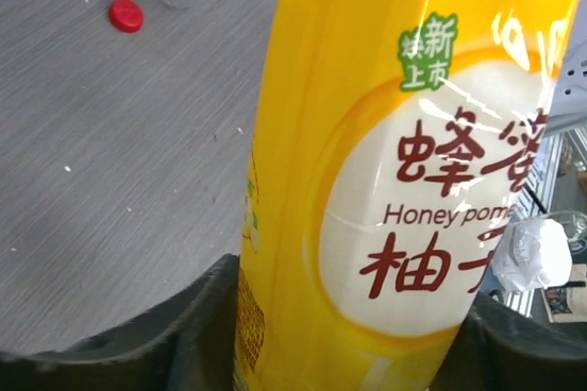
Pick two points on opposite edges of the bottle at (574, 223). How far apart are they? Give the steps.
Physical size ≈ 6.1 cm
Opposite edges: (574, 211), (576, 241)
Size in pixels = √((576 − 574)² + (241 − 211)²) = 30 px
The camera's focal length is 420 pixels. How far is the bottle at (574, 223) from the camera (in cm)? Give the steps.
Distance from the camera = focal length × physical size ÷ size in pixels = 420 × 6.1 ÷ 30 = 85.4 cm
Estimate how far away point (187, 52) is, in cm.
47.0
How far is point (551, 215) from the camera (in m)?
0.832
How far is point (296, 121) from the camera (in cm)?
8.3
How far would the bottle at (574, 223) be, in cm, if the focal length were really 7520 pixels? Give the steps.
Distance from the camera = focal length × physical size ÷ size in pixels = 7520 × 6.1 ÷ 30 = 1529.1 cm
